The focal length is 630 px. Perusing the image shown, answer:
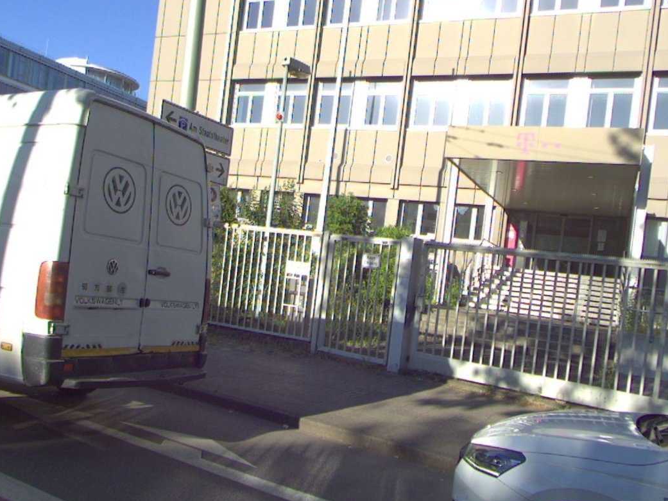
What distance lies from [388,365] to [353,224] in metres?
16.3

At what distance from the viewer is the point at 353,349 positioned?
11360mm

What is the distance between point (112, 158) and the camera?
4.84 metres

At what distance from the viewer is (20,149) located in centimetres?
468

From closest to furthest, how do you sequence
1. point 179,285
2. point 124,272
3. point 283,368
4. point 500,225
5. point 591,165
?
point 124,272
point 179,285
point 283,368
point 591,165
point 500,225

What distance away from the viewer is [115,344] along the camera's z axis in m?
4.85

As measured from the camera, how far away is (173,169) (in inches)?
215

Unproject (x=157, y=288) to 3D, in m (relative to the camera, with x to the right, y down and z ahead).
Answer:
(-1.49, 0.31, 5.25)

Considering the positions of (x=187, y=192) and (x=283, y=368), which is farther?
(x=283, y=368)

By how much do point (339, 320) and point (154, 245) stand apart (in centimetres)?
705

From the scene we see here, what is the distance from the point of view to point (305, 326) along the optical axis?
1078 cm

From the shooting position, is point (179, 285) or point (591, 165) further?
point (591, 165)

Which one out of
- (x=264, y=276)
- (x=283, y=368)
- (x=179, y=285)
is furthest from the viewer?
(x=264, y=276)

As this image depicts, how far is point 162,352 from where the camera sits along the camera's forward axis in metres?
5.31

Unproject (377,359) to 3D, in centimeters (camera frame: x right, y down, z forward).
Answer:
(67, 164, 984)

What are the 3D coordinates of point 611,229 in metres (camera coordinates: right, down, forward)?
(10.69, -0.78, 24.97)

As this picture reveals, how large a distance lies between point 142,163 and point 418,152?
77.7ft

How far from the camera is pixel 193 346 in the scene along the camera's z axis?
564cm

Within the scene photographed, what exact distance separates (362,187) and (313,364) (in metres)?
19.6

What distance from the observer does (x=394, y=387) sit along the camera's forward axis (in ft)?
28.3

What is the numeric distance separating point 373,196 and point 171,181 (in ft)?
76.8

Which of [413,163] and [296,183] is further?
[296,183]

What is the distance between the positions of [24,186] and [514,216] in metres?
24.0
